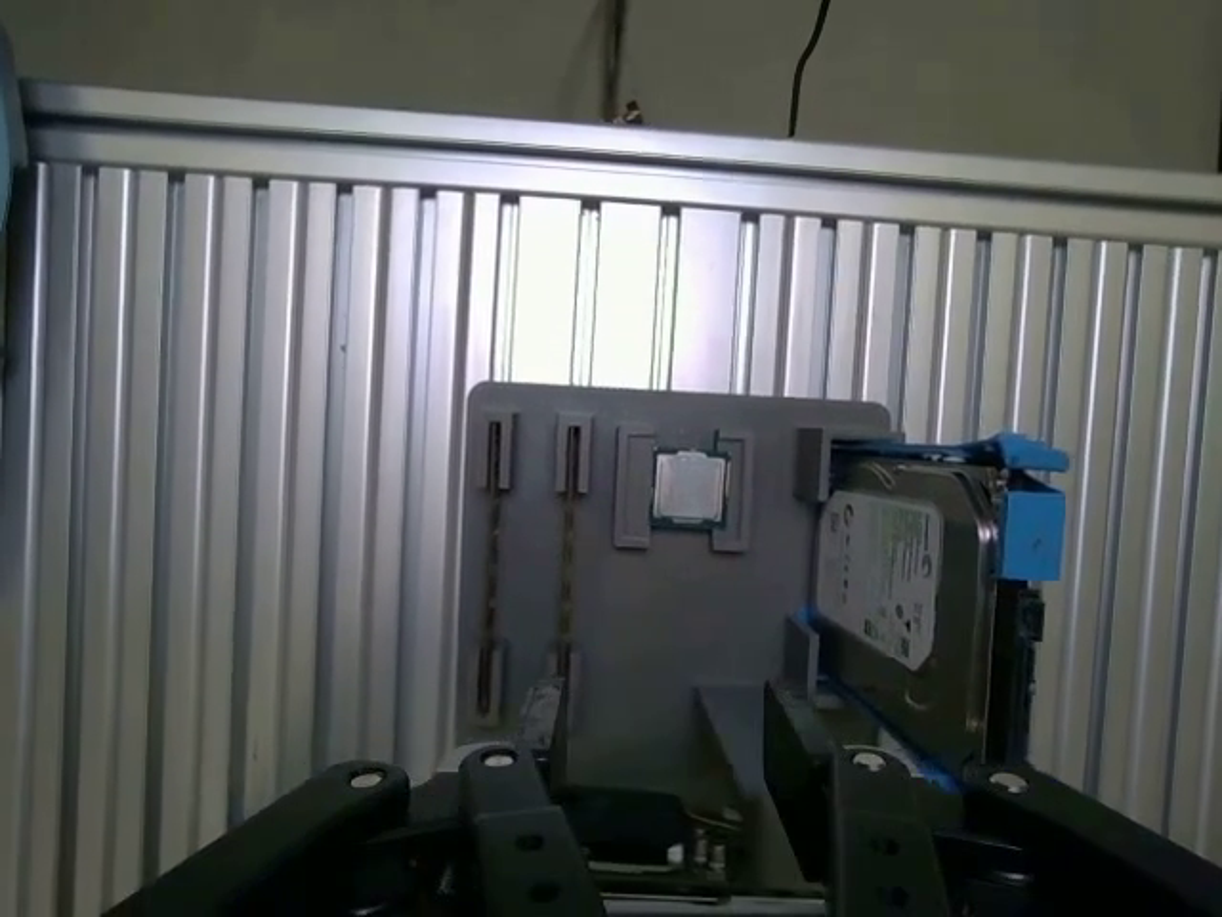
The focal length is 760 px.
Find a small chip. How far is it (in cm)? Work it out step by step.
Position in the image: (690, 476)
Edges: (687, 527), (692, 450)
Apparent span = √((692 − 687)² + (527 − 450)²) = 77 px
True span ≈ 3.6 cm
Distance = focal length × true span / apparent span = 760 × 3.6 / 77 = 35.5 cm
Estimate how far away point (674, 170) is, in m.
0.368
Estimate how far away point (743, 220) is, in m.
0.370
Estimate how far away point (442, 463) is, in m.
0.368
